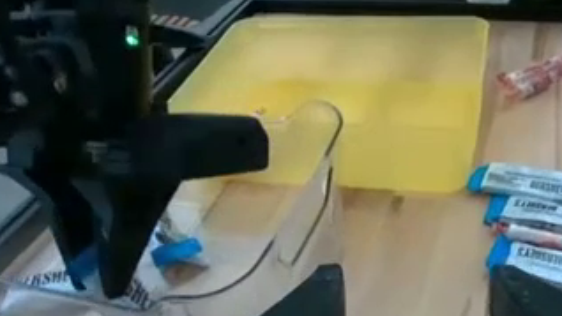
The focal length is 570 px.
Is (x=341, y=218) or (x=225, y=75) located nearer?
(x=341, y=218)

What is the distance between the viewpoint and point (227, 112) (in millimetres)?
572

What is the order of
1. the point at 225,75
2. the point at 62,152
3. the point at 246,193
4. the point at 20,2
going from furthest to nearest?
the point at 225,75, the point at 246,193, the point at 62,152, the point at 20,2

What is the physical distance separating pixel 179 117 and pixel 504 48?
0.452m

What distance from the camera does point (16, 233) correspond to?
0.480 m

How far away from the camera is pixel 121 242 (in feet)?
1.005

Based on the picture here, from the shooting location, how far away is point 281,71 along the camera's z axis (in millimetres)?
623

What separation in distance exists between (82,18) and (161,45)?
0.434 m

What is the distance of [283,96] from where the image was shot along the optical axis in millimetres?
600

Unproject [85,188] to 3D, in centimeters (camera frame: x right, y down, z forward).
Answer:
(-9.4, 1.5, 29.6)

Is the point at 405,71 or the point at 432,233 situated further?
the point at 405,71

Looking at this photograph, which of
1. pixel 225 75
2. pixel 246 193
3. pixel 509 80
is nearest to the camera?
pixel 246 193

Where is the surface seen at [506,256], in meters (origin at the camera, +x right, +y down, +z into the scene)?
(0.151, 0.066, 0.363)

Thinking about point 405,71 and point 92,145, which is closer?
point 92,145

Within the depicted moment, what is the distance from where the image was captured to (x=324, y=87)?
60.1 centimetres

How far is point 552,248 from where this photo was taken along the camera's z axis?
36.4cm

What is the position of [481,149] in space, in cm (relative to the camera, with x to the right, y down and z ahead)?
(17.2, -0.8, 47.2)

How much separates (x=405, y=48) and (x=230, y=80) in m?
0.178

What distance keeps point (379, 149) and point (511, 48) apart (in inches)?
10.38

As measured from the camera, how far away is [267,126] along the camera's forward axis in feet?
1.390

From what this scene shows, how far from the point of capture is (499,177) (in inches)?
16.73

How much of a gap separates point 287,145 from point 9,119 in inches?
8.72

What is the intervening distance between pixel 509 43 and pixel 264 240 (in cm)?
36.7
